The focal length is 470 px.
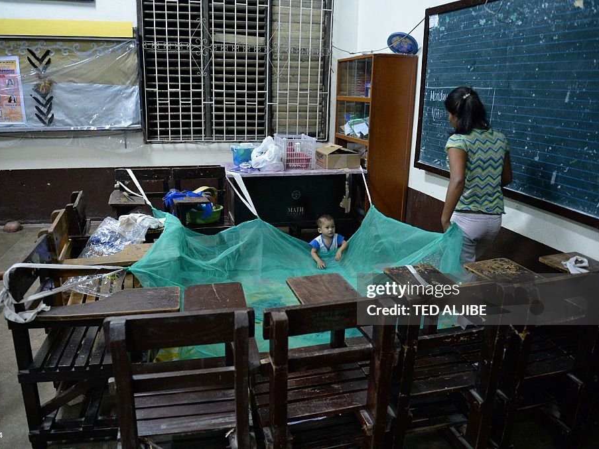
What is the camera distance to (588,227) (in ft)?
8.70

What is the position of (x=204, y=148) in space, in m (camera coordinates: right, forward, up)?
(-1.12, 5.51, 0.89)

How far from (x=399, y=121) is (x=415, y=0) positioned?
1059 millimetres

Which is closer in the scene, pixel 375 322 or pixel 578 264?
pixel 375 322

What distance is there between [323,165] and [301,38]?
181 centimetres

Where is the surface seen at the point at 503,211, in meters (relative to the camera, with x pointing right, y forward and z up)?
(1.19, 2.76, 0.08)

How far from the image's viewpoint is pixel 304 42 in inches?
217

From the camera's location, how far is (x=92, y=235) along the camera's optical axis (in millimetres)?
3171

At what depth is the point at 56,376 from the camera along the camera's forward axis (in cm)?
204

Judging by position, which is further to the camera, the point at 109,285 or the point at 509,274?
the point at 109,285

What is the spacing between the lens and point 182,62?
5.19 m

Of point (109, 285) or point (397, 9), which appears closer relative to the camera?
point (109, 285)

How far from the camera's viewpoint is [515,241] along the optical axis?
3.17m

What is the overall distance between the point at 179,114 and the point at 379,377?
4426 millimetres

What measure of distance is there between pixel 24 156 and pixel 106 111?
1.05 metres

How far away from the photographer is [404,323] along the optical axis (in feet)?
5.62

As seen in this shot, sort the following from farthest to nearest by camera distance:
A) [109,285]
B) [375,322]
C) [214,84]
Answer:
1. [214,84]
2. [109,285]
3. [375,322]

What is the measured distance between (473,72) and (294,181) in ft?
6.03

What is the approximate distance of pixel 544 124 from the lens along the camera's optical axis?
2871mm

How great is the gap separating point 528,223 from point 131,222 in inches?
105

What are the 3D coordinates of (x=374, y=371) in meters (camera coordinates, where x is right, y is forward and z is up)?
(0.27, 1.68, -0.53)

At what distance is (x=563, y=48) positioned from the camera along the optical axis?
2713mm

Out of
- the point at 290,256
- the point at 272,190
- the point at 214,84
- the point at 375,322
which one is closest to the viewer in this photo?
the point at 375,322
